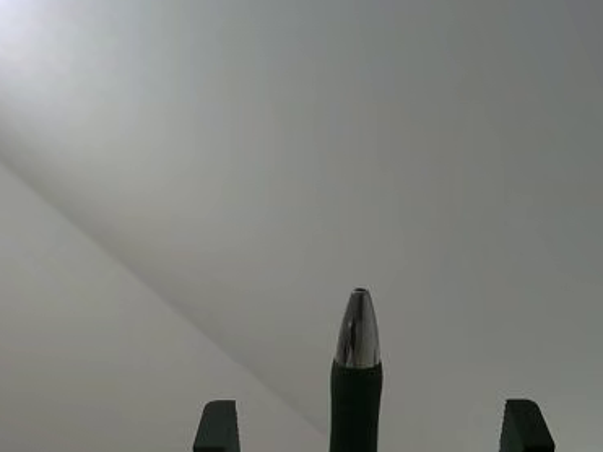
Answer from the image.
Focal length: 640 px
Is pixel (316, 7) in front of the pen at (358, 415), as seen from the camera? no
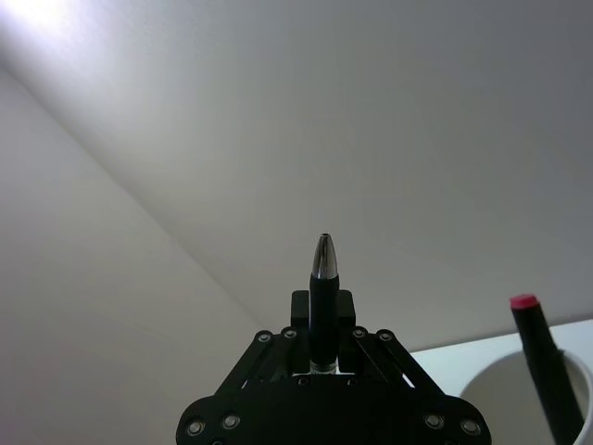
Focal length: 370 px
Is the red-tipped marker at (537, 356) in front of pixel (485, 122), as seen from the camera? yes
